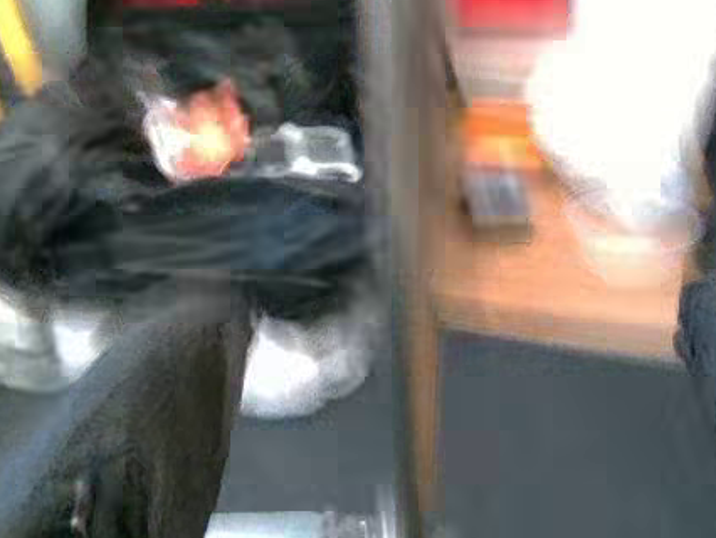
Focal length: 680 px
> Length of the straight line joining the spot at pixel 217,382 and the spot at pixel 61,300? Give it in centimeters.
66.9 centimeters
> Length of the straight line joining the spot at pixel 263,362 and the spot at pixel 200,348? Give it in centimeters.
56.8 centimeters
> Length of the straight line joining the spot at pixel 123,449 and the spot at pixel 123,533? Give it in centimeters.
0.8 centimeters
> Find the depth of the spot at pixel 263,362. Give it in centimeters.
64.7 centimeters
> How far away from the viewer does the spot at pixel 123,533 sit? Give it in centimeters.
7.0 centimeters
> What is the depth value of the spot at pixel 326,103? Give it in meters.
0.845 meters
